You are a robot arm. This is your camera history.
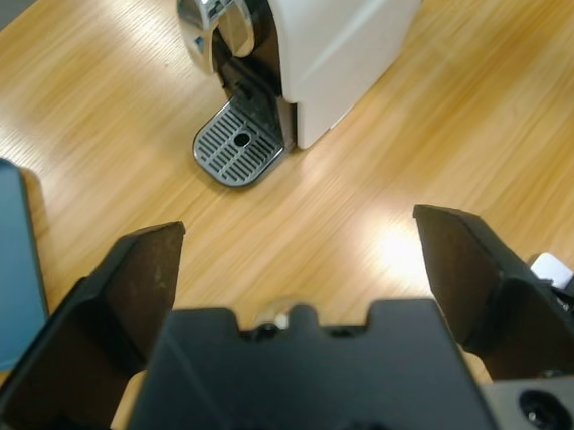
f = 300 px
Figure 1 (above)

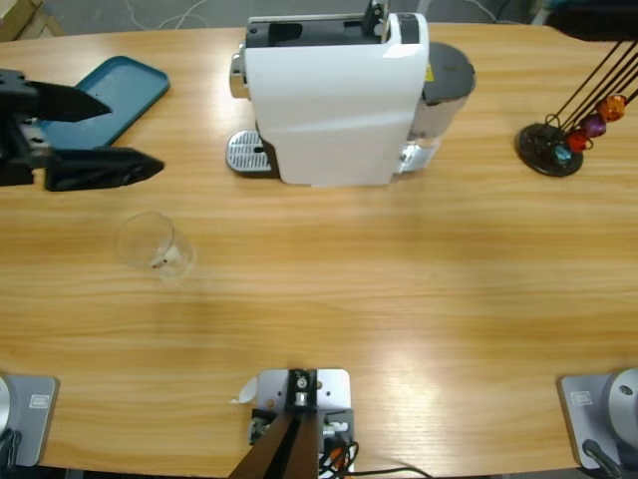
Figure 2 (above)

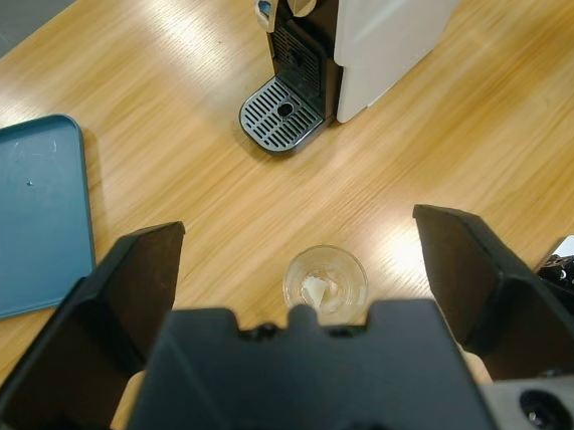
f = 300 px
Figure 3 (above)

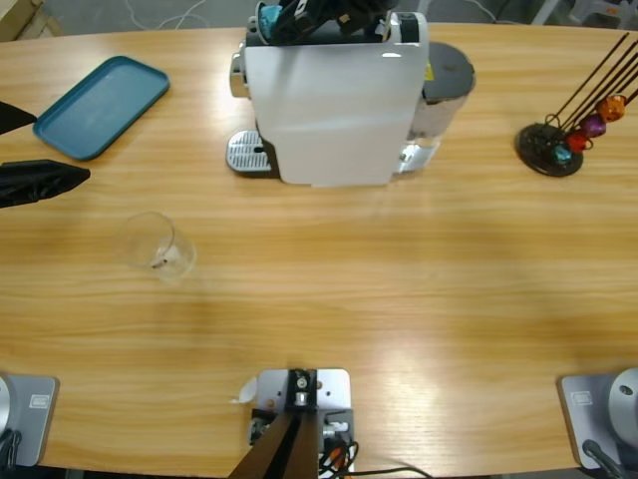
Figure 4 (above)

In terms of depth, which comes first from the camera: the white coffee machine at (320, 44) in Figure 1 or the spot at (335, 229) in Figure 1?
The white coffee machine at (320, 44) in Figure 1 is the nearer one.
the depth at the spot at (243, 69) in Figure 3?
Estimated at 413 mm.
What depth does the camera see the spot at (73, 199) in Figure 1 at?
It's about 351 mm away.
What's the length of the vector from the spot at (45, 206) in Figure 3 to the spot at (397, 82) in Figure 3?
Approximately 463 mm.
